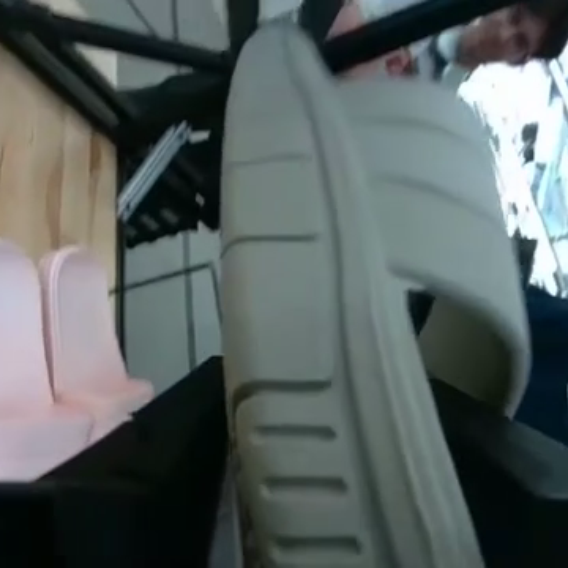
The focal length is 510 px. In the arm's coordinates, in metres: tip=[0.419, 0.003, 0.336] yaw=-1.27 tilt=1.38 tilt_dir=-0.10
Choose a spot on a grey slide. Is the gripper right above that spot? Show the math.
Grey slide: at (358, 215)
Going straight down, the gripper lands: left of the picture
Gap right in the picture: about -0.039 m (measured in the arm's xy plane; from this camera angle, the point appears right of the landing spot)
Gap up in the picture: about -0.005 m
Picture right, in the arm's axes = (cos(yaw), sin(yaw)) = (cos(-1.27), sin(-1.27)) = (0.296, -0.955)
Picture up, in the arm's axes = (-sin(yaw), cos(yaw)) = (0.955, 0.296)
Move = gap right * picture right + gap up * picture up = -0.039 * (0.296, -0.955) + (-0.005) * (0.955, 0.296) = (-0.016, 0.036) m
New position = tip + move = (0.419, 0.003) + (-0.016, 0.036) = (0.403, 0.039) m
Distance to move = sqrt((-0.016)^2 + 0.036^2) = 0.039 m
Lined up (within 0.02 m)? 0.039 >= 0.02, so no
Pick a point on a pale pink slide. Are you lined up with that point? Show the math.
Pale pink slide: at (95, 387)
Going straight down, the gripper lands: left of the picture
Gap right in the picture: about 0.170 m
Gap up in the picture: about 0.173 m
Picture right, in the arm's axes = (cos(yaw), sin(yaw)) = (cos(-1.27), sin(-1.27)) = (0.296, -0.955)
Picture up, in the arm's axes = (-sin(yaw), cos(yaw)) = (0.955, 0.296)
Move = gap right * picture right + gap up * picture up = 0.170 * (0.296, -0.955) + 0.173 * (0.955, 0.296) = (0.216, -0.111) m
New position = tip + move = (0.419, 0.003) + (0.216, -0.111) = (0.635, -0.108) m
Distance to move = sqrt(0.216^2 + (-0.111)^2) = 0.243 m
Lined up (within 0.02 m)? 0.243 >= 0.02, so no
